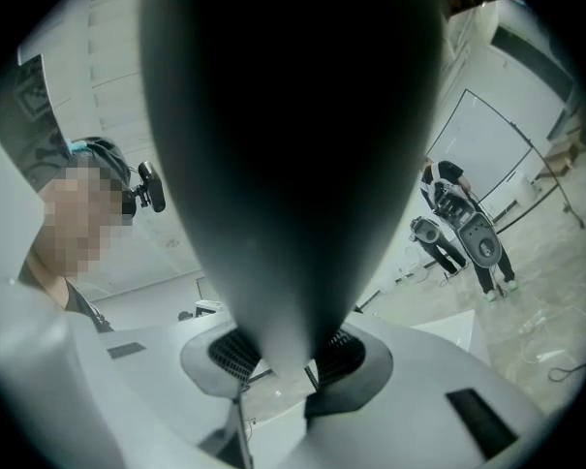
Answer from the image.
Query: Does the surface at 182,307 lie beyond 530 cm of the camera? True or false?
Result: False.
